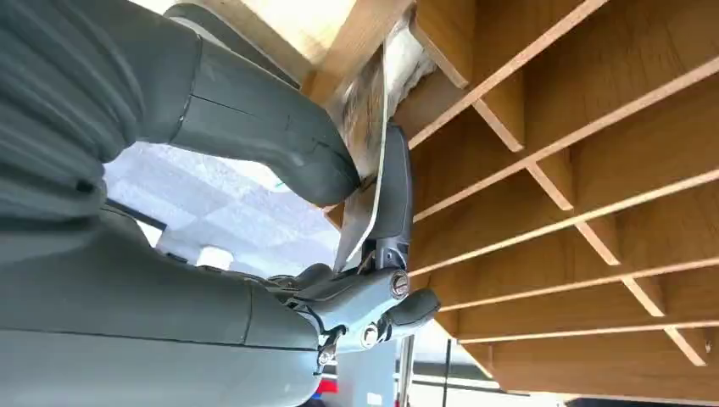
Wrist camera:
- Please estimate how far pixel (472,326) lies from pixel (667,284). I need it in cm. Number only.
= 9.8
- How far from pixel (308,62) is pixel (565,242)? I need it in cm. Number only.
= 16.3
- Tell me the distance from the viewpoint to pixel (308,62). I need it in cm. Number only.
= 21.1
- How much distance separates the camera from pixel (487,221)? I need it in cm. Number only.
= 15.8
- For pixel (472,326) and pixel (344,370), whose distance to the camera is larger?
= pixel (344,370)
- Camera-to-pixel (667,284) range? I need it in cm. Number only.
= 14.5
